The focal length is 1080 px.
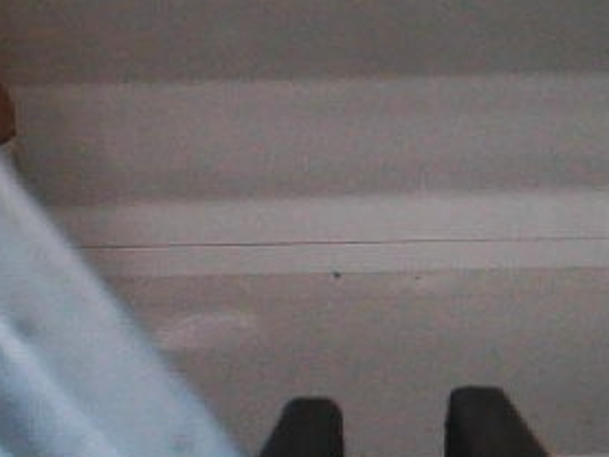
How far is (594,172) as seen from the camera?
2.068 feet

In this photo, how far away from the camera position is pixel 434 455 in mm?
457

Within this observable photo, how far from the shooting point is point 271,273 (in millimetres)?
598

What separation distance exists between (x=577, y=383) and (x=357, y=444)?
11.2 centimetres

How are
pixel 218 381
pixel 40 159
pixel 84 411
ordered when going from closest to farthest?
pixel 84 411 < pixel 218 381 < pixel 40 159

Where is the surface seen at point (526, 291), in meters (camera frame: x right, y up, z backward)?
(0.118, -0.034, -0.569)

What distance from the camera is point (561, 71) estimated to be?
1.976 ft

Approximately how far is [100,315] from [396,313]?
47.8 cm

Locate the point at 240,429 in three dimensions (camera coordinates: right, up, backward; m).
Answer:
(-0.028, -0.089, -0.484)

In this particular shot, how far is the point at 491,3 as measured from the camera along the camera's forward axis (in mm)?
583

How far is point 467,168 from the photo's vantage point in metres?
0.627

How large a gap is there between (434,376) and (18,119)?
28.2 cm

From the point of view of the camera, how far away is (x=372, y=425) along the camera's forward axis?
48.1 cm

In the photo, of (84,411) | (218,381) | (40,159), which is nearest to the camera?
(84,411)

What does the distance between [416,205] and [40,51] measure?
0.229 m

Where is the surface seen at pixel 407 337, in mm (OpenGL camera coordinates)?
(52, -55, -541)

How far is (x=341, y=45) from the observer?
596mm

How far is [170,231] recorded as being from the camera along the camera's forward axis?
2.111 ft

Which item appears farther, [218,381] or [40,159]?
[40,159]

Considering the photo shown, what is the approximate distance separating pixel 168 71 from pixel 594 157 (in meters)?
0.253

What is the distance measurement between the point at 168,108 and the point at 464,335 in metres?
0.213
